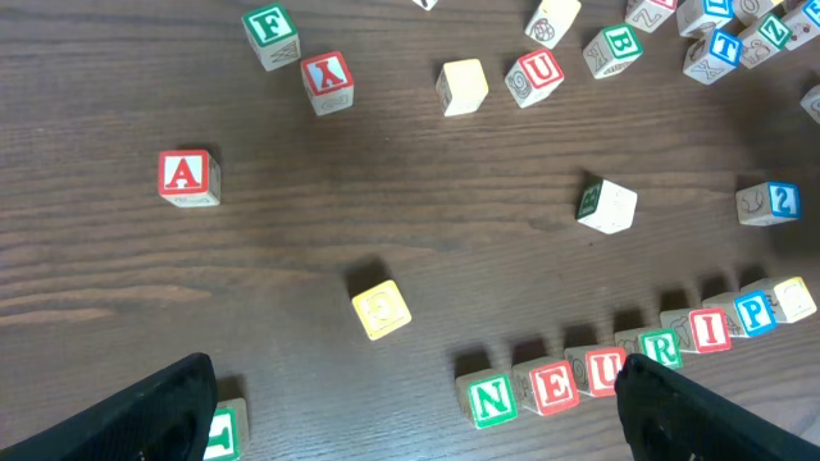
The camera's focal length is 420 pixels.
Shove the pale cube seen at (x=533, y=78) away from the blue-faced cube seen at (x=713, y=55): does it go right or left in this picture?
Left
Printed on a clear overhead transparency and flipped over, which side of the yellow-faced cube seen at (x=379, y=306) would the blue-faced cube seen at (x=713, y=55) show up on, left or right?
Left
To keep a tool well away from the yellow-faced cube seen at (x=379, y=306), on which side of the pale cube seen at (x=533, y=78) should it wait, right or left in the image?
Right
